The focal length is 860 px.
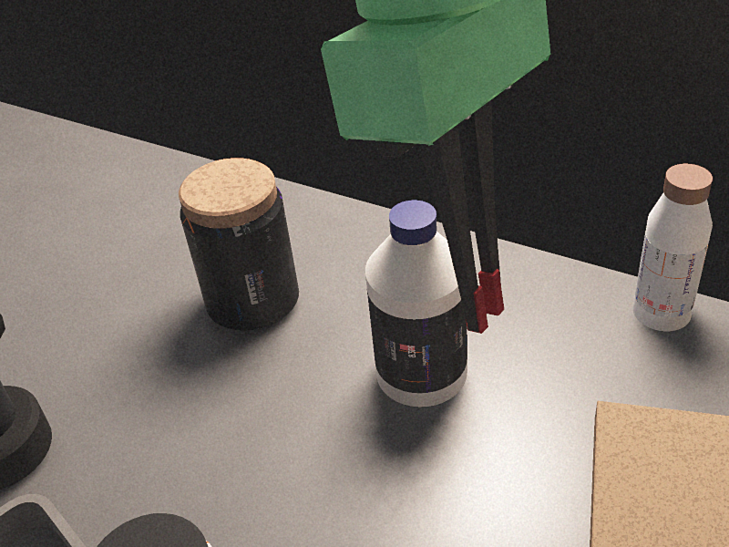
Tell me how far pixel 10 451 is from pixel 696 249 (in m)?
0.49

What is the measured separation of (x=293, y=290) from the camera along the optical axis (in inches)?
27.23

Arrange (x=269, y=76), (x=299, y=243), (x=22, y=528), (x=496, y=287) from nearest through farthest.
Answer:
(x=496, y=287) < (x=22, y=528) < (x=299, y=243) < (x=269, y=76)

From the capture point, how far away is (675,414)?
0.57 metres

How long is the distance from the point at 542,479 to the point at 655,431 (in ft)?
0.26

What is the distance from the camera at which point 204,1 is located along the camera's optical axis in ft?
3.21

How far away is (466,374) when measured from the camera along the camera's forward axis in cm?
62.9

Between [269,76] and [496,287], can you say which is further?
[269,76]

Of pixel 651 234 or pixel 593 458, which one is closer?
pixel 593 458

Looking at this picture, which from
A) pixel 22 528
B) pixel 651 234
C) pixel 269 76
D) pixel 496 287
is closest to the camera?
pixel 496 287

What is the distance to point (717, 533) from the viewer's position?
0.50 meters

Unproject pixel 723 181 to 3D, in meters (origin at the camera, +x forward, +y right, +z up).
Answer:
(0.794, 0.331, 0.084)

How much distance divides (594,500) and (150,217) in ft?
1.60

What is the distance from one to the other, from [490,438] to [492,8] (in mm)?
337

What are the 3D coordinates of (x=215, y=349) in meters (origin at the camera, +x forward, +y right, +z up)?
(0.678, -0.117, -0.060)

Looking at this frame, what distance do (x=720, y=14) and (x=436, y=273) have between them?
0.36m

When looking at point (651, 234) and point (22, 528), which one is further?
point (651, 234)

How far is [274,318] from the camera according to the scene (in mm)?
683

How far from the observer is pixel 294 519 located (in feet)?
1.83

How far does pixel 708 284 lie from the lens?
2.864ft

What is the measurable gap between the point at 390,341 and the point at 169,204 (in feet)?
1.12

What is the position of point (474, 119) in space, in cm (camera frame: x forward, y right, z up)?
(37.0, 4.7, 6.6)

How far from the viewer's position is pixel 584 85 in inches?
31.66
